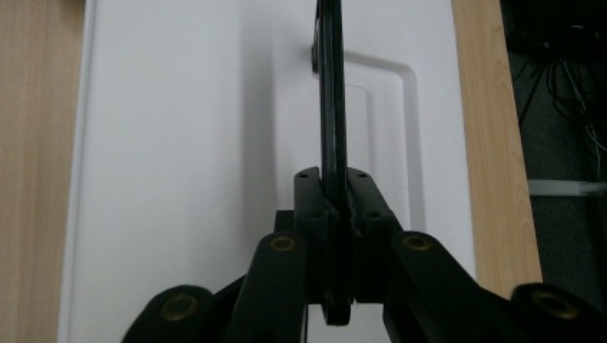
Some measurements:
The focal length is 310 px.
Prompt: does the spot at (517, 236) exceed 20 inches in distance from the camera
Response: no

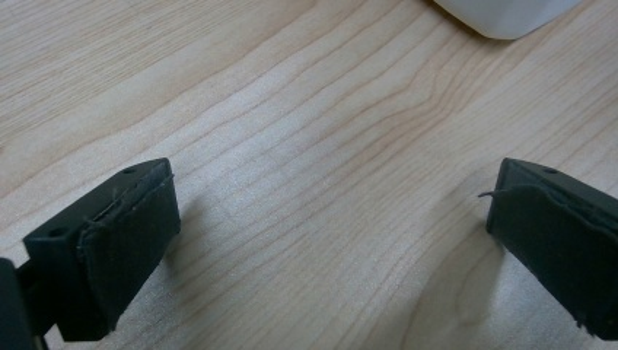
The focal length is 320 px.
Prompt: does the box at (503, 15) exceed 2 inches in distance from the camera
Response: yes

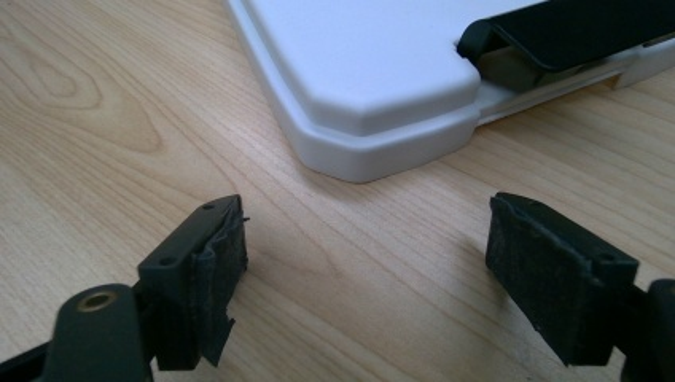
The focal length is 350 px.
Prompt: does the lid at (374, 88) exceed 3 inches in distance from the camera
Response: yes

